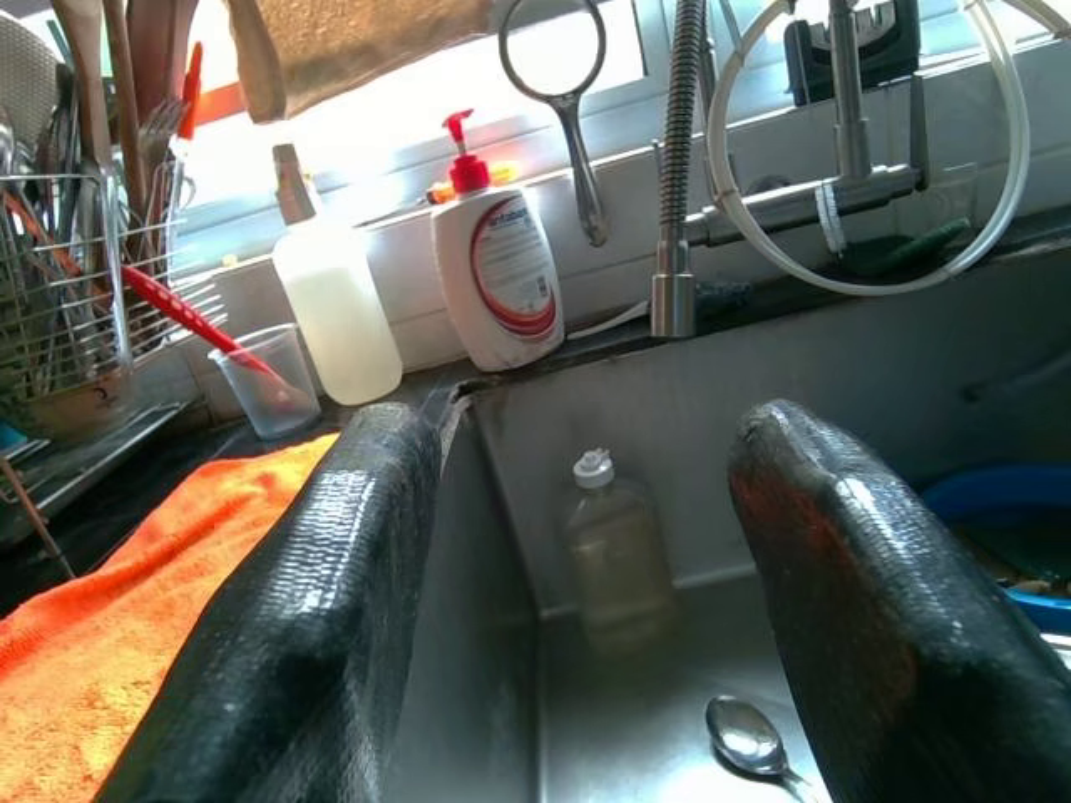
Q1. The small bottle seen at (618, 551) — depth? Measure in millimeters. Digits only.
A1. 498

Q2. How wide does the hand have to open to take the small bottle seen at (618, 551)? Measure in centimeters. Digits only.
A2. 7.5

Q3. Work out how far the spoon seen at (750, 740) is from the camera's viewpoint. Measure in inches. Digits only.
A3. 16.6

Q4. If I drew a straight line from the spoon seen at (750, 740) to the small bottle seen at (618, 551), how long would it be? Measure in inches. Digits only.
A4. 5.9

